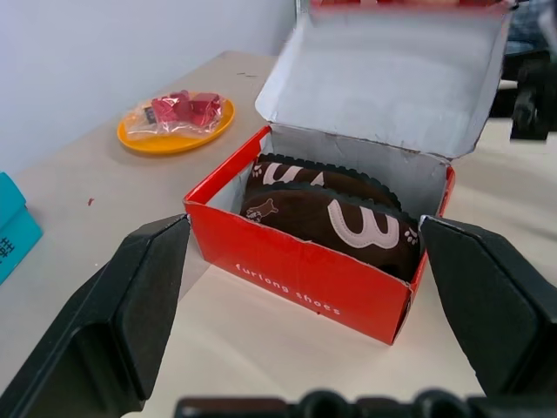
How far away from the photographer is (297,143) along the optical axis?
36.5 cm

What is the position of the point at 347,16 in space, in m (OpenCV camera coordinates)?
(0.069, -0.192, 0.335)

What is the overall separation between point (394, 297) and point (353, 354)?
68mm

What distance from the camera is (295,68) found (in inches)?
14.25

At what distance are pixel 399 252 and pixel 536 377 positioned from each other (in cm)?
21.2

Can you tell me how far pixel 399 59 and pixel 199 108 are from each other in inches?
13.45

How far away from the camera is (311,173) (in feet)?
1.039

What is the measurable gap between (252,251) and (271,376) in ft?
0.328

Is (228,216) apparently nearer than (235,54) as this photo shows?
Yes

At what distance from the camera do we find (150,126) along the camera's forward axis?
548 millimetres

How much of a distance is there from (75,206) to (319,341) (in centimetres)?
36.5

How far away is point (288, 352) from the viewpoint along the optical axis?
277 millimetres

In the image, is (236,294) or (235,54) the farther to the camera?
(235,54)

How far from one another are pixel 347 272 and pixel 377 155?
0.422 feet

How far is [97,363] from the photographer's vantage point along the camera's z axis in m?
0.061

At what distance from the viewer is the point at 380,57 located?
32.0cm

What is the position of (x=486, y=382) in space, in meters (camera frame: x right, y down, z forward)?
(0.044, 0.037, 0.072)

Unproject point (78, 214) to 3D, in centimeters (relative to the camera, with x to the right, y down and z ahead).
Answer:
(-25.7, 0.5, 43.9)

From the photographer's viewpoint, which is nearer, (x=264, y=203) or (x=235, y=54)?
(x=264, y=203)

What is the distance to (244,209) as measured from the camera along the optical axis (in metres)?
0.325

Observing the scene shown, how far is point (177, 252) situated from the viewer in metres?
0.094

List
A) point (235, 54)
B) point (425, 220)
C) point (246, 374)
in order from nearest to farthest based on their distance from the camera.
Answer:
point (425, 220) → point (246, 374) → point (235, 54)

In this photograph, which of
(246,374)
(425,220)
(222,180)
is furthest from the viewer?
(222,180)
